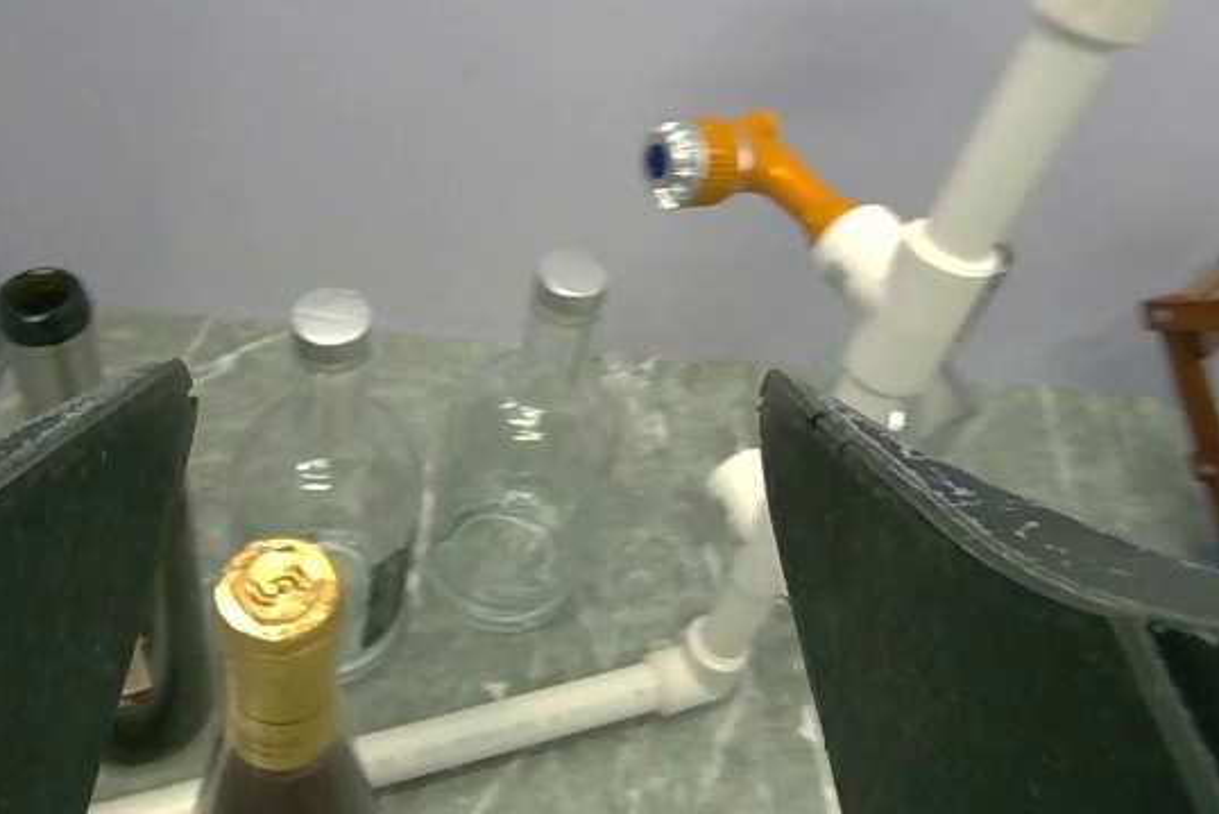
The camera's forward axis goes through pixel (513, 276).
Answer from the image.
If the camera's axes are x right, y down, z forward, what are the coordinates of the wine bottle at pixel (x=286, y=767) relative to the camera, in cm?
(-5.7, 12.3, 24.3)
